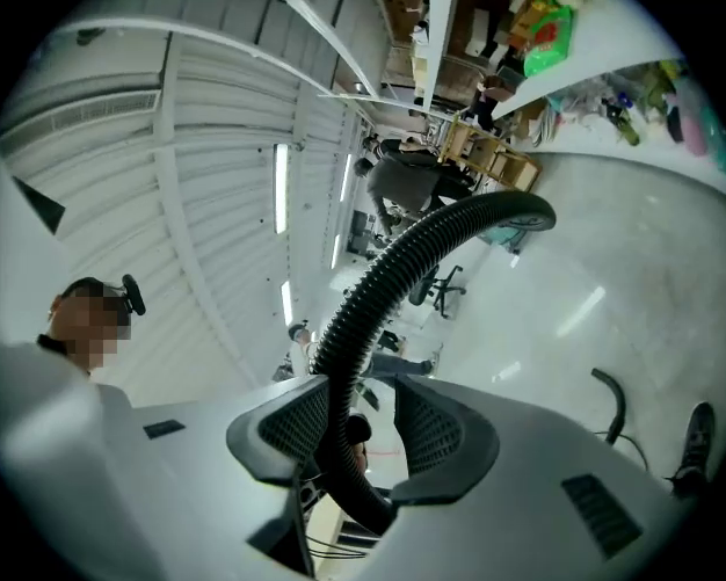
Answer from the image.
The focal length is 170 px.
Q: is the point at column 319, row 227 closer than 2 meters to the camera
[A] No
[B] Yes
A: [A] No
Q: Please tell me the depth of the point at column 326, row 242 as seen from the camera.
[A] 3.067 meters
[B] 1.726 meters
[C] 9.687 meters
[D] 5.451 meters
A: [D] 5.451 meters
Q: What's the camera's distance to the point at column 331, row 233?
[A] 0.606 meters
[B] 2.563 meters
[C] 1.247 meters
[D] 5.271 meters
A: [D] 5.271 meters
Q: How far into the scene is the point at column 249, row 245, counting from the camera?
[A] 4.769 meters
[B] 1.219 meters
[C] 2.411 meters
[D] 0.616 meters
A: [C] 2.411 meters
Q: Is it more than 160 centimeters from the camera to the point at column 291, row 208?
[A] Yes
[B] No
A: [A] Yes
